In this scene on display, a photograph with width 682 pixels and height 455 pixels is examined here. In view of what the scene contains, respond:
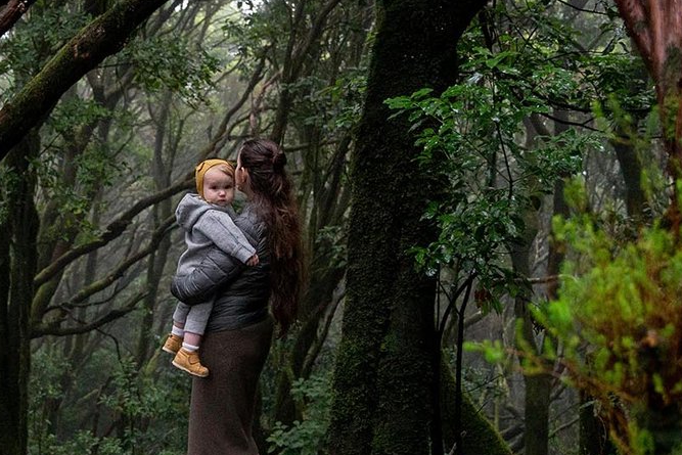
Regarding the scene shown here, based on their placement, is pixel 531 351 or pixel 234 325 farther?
pixel 234 325

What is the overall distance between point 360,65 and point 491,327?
1406cm

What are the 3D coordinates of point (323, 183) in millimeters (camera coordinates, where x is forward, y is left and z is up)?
(12274, 243, 554)

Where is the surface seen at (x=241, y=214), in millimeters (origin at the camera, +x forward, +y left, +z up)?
(5249, 547, 72)

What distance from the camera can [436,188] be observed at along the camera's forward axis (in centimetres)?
591

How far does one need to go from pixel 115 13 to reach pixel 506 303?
21.0m

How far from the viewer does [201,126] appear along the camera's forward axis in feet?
98.2

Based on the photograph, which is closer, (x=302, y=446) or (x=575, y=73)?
(x=575, y=73)

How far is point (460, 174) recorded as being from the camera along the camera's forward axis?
5382 mm

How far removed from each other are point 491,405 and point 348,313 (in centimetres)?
1045

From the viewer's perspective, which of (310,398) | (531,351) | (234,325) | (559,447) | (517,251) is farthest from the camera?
(559,447)

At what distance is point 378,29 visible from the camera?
6.11m

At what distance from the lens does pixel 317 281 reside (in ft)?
36.3

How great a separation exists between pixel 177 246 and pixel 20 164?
11251 millimetres

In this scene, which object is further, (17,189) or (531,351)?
(17,189)

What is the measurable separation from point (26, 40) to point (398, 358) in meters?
5.14

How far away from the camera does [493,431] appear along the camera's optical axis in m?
8.01

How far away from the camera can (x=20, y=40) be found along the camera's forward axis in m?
8.86

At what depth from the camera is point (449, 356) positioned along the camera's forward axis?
10.8m

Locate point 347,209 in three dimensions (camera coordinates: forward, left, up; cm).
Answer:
(1300, -5, 25)

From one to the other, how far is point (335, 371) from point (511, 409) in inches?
507

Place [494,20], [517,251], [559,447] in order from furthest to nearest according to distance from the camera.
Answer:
[559,447]
[517,251]
[494,20]

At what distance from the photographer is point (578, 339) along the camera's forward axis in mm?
1913
